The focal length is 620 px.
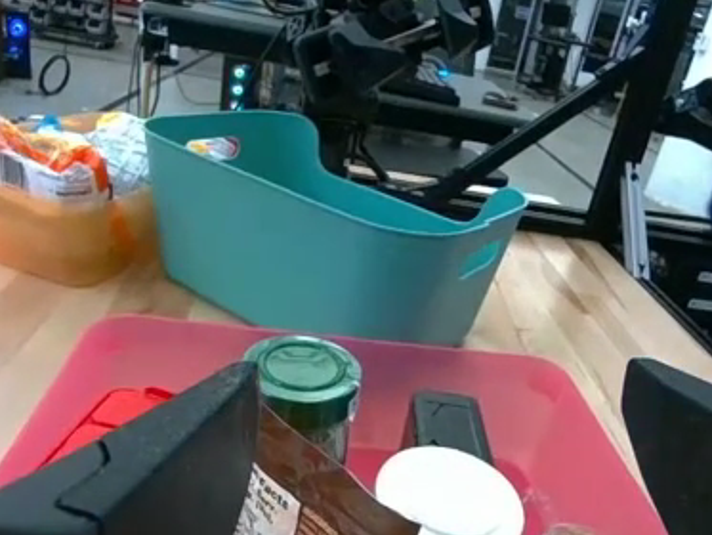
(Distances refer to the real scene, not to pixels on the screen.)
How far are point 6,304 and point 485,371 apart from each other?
326mm

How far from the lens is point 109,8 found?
5498 millimetres

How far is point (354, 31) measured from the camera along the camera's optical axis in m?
0.53

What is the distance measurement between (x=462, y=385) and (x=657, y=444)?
0.850 feet

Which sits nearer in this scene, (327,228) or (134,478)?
(134,478)

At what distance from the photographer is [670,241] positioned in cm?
79.7

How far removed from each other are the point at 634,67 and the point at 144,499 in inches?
30.73

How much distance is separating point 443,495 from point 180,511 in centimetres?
11.8

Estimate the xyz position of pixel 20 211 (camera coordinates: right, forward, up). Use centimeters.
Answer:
(-23.7, 44.8, 4.0)

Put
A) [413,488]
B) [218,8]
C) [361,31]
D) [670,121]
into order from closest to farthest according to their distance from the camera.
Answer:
[413,488] < [361,31] < [670,121] < [218,8]

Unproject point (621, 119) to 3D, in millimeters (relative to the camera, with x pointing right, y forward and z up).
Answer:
(327, 745, 182)

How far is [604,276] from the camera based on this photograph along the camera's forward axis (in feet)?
2.23

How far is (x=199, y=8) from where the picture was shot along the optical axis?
1209 mm

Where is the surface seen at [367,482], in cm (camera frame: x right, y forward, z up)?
(0.6, 32.8, -11.5)

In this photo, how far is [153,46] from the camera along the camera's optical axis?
1232 millimetres

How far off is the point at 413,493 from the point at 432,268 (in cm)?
20.4

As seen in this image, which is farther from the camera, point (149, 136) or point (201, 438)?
point (149, 136)

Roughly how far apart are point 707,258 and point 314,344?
2.457ft

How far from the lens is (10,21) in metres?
4.54

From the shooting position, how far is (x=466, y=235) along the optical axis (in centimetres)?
36.7

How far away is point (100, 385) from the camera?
31.8 cm

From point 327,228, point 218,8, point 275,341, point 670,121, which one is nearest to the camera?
point 275,341
